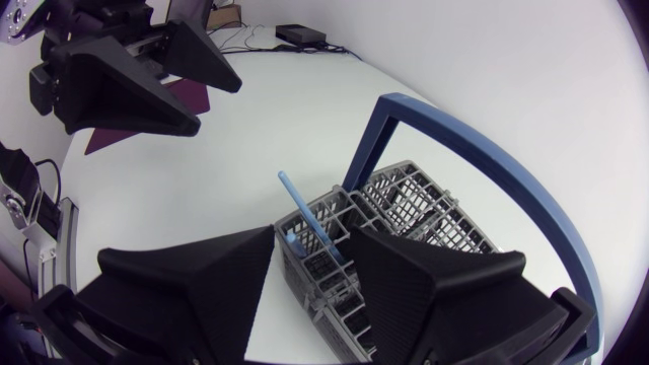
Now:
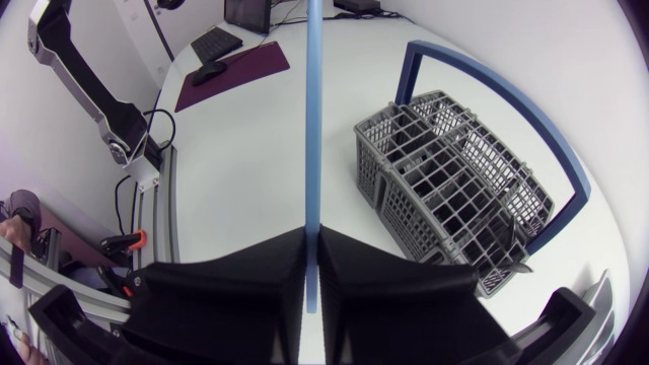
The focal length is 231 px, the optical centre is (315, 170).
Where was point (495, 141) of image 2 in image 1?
[481, 239]
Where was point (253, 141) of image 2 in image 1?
[154, 211]
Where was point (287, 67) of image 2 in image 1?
[207, 108]
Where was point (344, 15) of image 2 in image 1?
[284, 47]
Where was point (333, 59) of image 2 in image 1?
[263, 100]
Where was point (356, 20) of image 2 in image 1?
[297, 54]
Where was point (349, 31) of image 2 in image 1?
[287, 67]
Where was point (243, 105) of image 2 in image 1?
[151, 157]
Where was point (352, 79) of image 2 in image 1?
[283, 128]
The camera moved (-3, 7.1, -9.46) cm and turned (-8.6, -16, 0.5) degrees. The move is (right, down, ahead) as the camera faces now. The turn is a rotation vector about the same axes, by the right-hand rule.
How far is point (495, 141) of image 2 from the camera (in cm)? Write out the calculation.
Match in image 1: (481, 239)
Lens distortion: too large to triangulate
Depth by eye ≈ 21.2 cm
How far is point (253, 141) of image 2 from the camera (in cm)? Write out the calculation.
Match in image 1: (154, 211)
Lens distortion: too large to triangulate
Depth by eye ≈ 42.7 cm
